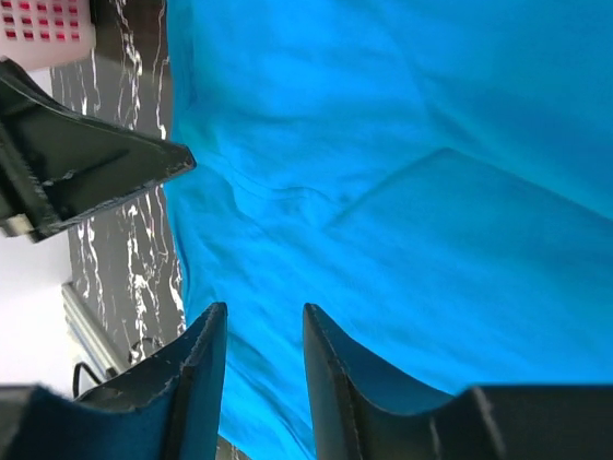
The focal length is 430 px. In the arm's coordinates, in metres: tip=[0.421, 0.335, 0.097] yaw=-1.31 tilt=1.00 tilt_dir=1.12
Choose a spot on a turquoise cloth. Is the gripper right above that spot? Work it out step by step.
Turquoise cloth: pixel (401, 146)
Where the gripper would land: (396, 264)
Gap right in the image ≈ 0.000 m
Gap up in the image ≈ 0.054 m
Image right, in the arm's axes = (cos(yaw), sin(yaw)) = (cos(-1.31), sin(-1.31)) = (0.258, -0.966)
Image up, in the arm's axes = (-sin(yaw), cos(yaw)) = (0.966, 0.258)
Move = gap right × image right + gap up × image up = 0.000 × (0.258, -0.966) + 0.054 × (0.966, 0.258) = (0.052, 0.014) m
Target = tip + move = (0.421, 0.335) + (0.052, 0.014) = (0.473, 0.349) m
Distance to move = √(0.052² + 0.014²) = 0.054 m
Lined up (within 0.02 m)? 0.054 ≥ 0.02, so no
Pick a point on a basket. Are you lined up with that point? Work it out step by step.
Basket: pixel (35, 26)
Where the gripper would land: (396, 264)
Gap right in the image ≈ -0.315 m
Gap up in the image ≈ 0.146 m
Image right, in the arm's axes = (cos(yaw), sin(yaw)) = (cos(-1.31), sin(-1.31)) = (0.258, -0.966)
Image up, in the arm's axes = (-sin(yaw), cos(yaw)) = (0.966, 0.258)
Move = gap right × image right + gap up × image up = -0.315 × (0.258, -0.966) + 0.146 × (0.966, 0.258) = (0.060, 0.342) m
Target = tip + move = (0.421, 0.335) + (0.060, 0.342) = (0.481, 0.677) m
Distance to move = √(0.060² + 0.342²) = 0.347 m
Lined up (within 0.02 m)? 0.347 ≥ 0.02, so no
